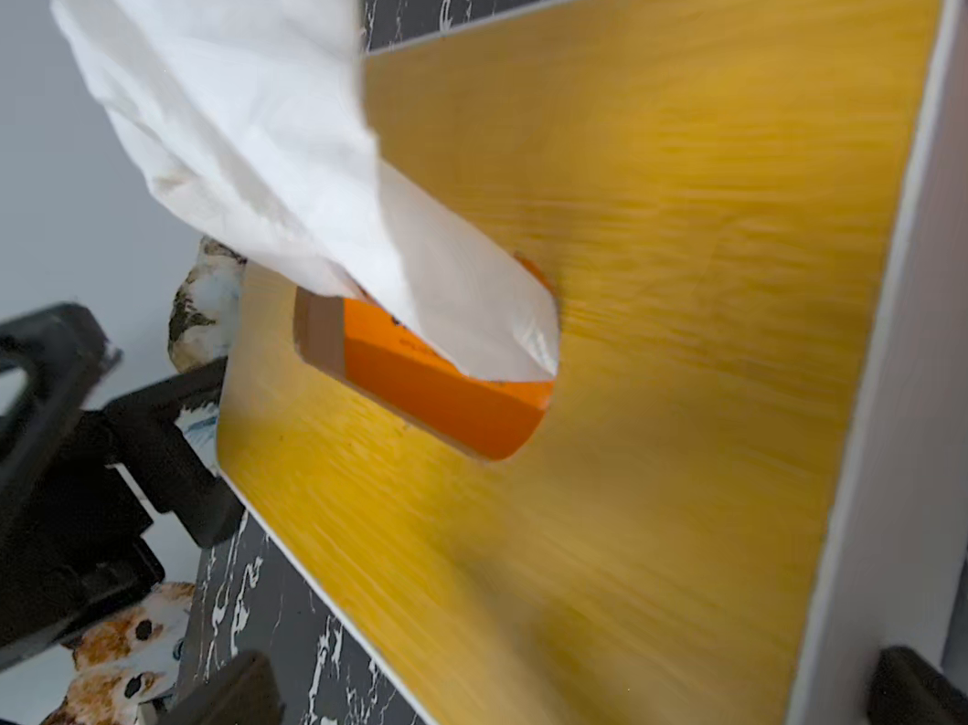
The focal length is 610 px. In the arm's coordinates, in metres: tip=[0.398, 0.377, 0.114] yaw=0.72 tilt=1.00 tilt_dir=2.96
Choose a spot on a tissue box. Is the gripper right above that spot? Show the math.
Tissue box: pixel (725, 133)
Spot straight below the gripper: (579, 679)
Error right in the picture ≈ 0.032 m
Error up in the picture ≈ 0.073 m
Picture right, in the arm's axes = (cos(yaw), sin(yaw)) = (cos(0.72), sin(0.72)) = (0.752, 0.659)
Picture up, in the arm's axes = (-sin(yaw), cos(yaw)) = (-0.659, 0.752)
Move = error right × picture right + error up × picture up = 0.032 × (0.752, 0.659) + 0.073 × (-0.659, 0.752) = (-0.024, 0.076) m
Target = tip + move = (0.398, 0.377) + (-0.024, 0.076) = (0.374, 0.453) m
Length of the move = √((-0.024)² + 0.076²) = 0.080 m
Lined up (within 0.02 m)? 0.080 ≥ 0.02, so no
